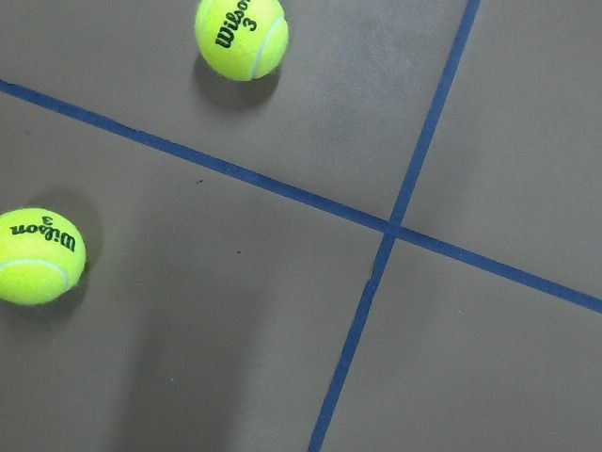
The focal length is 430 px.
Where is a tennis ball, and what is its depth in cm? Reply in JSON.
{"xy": [241, 33], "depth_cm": 29.7}
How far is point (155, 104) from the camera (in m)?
0.354
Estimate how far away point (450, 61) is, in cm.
36.0
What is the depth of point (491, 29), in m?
0.362
